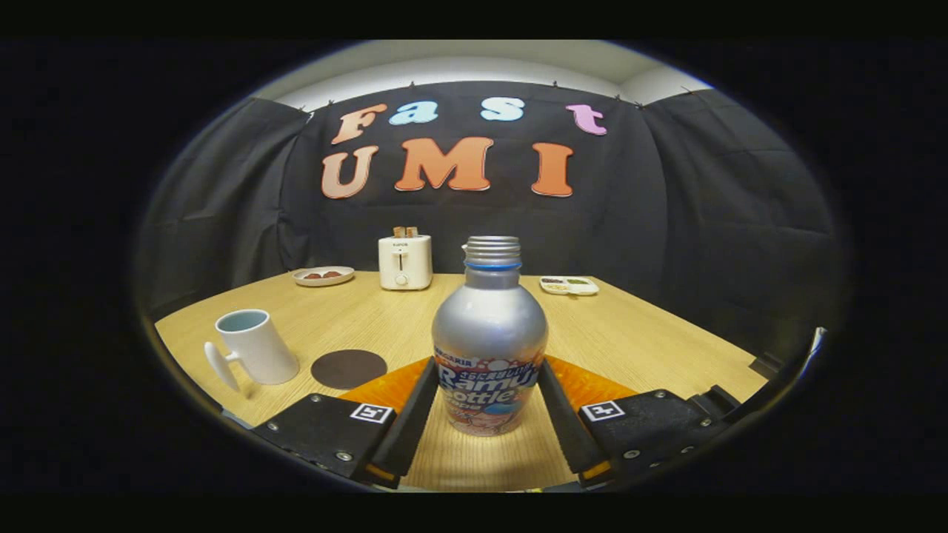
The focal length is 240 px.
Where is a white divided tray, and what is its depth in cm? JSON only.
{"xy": [568, 284], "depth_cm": 63.5}
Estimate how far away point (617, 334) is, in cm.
34.3
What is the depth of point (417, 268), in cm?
65.0
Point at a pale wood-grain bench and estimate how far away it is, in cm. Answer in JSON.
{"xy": [652, 348], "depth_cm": 27.9}
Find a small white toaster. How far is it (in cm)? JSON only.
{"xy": [404, 261], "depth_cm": 63.9}
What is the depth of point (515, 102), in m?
0.734
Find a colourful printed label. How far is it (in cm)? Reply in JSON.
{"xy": [489, 393], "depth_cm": 12.1}
